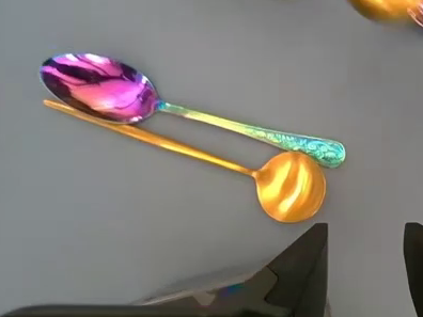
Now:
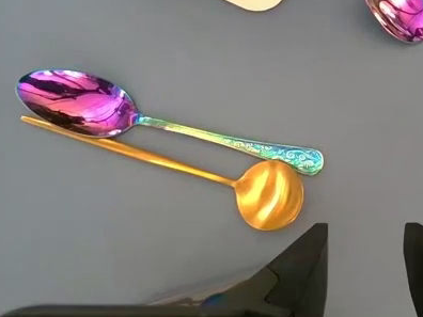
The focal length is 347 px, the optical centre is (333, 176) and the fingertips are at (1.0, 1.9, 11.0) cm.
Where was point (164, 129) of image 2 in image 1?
[185, 117]
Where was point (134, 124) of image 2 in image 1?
[155, 111]
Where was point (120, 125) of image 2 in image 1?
[141, 112]
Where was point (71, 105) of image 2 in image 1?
[94, 90]
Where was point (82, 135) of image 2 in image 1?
[104, 120]
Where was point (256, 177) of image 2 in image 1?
[278, 169]
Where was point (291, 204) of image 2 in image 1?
[313, 197]
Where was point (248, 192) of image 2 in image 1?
[269, 184]
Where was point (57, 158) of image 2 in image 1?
[79, 143]
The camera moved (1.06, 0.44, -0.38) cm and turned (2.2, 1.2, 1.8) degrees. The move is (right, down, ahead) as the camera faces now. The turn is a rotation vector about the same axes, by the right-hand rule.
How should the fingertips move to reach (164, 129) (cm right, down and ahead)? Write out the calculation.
Match in image 1: (185, 117)
Lens distortion: small
Corrected for the turn = (185, 117) rotated by (-2.2, -1.2, -1.8) degrees = (176, 135)
Parallax in x = 176 − 164 = 12 px
Pixels from centre = 176 − 333 = -157 px
Depth = (focal length × move right − pixels from centre × move ahead) / parallax = (347 × 1.06 − (-157) × (-0.38)) / 12 = (367.82 − 59.66) / 12 = 308.16 / 12 = 25.7 cm
Right of the camera = (x − centre x) × depth / focal length = (164 − 333) × 25.7 / 347 = -12.5 cm
Down from the camera = (y − centre y) × depth / focal length = (129 − 176) × 25.7 / 347 = -3.5 cm
Offset = (right, down, depth) − fingertips = (-12.5, -3.5, 25.7) − (1.0, 1.9, 11.0) = (-13.5, -5.4, 14.7) cm
Between the fingers? no
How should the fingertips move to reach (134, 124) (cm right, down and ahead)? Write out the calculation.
Match in image 1: (155, 111)
Lens distortion: small, but the shift is too small to rely on once the turn is undone
Depth ≈ 24.5 cm
Right of the camera ≈ -14.2 cm
Down from the camera ≈ -3.7 cm
Offset = (right, down, depth) − fingertips = (-14.2, -3.7, 24.5) − (1.0, 1.9, 11.0) = (-15.2, -5.6, 13.5) cm
Between the fingers? no
